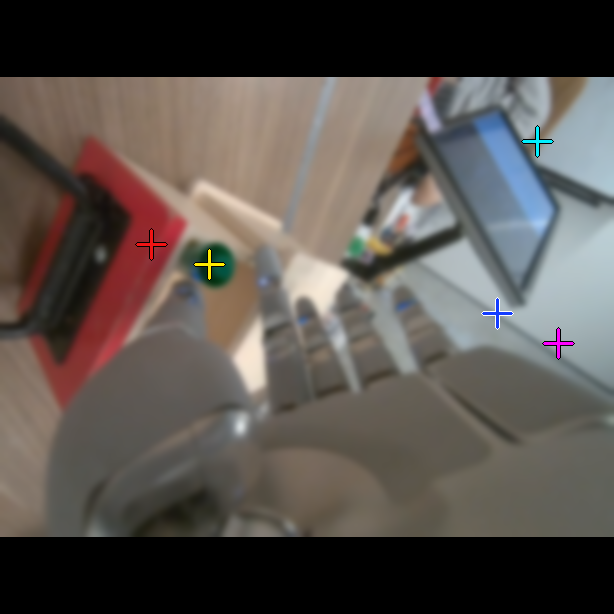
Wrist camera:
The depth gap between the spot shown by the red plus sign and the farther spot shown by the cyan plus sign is 1.43 metres.
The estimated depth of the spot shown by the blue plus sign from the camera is 2.16 metres.
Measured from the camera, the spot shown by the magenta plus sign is 2.03 metres away.
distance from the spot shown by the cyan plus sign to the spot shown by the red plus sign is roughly 1.95 metres
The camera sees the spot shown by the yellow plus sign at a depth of 0.11 metres.
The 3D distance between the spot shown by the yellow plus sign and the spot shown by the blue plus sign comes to 2.44 metres.
